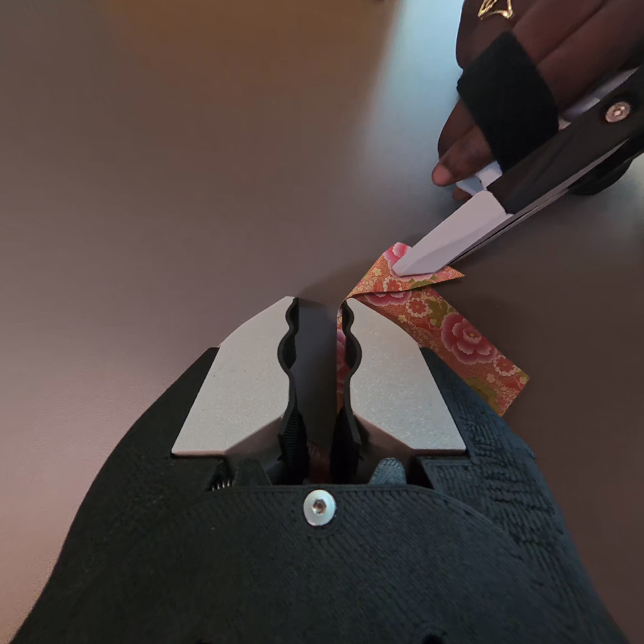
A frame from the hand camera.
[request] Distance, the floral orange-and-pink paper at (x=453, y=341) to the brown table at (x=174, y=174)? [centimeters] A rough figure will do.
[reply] Roughly 19 centimeters.
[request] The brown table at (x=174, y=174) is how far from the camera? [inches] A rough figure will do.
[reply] It's roughly 6 inches from the lens.
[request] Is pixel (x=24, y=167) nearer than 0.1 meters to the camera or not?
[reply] no
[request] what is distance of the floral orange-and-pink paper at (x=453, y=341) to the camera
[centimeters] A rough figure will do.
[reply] I'd say 15 centimeters.
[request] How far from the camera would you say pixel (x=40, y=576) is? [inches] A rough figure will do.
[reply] Depth: 4 inches.
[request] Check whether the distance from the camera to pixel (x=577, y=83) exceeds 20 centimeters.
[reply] no
